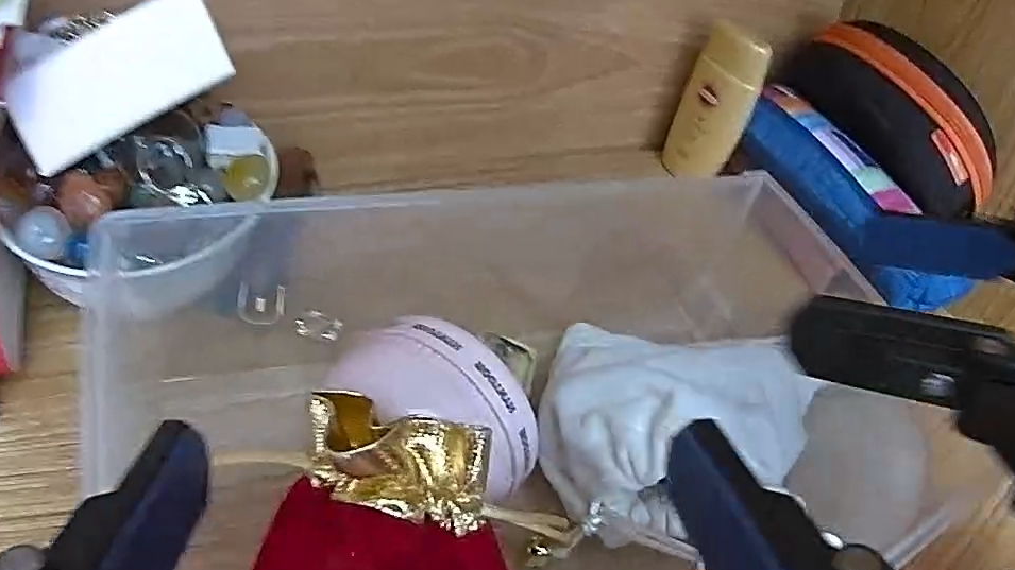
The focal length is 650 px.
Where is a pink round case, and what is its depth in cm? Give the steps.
Location: (442, 382)
Edge pixels: (361, 338), (538, 453)
Size in pixels = sqrt((538 - 361)^2 + (453 - 338)^2) = 211 px
Real size: about 5.7 cm
Depth = focal length * real size / size in pixels = 650 * 5.7 / 211 = 17.6 cm
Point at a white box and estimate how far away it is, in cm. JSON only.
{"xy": [118, 89], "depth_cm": 17.8}
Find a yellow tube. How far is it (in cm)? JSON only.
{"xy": [710, 100], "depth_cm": 35.2}
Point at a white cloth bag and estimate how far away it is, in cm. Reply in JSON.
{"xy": [655, 418], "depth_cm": 16.9}
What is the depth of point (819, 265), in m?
0.227
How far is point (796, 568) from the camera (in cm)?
6.6
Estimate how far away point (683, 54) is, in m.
0.372
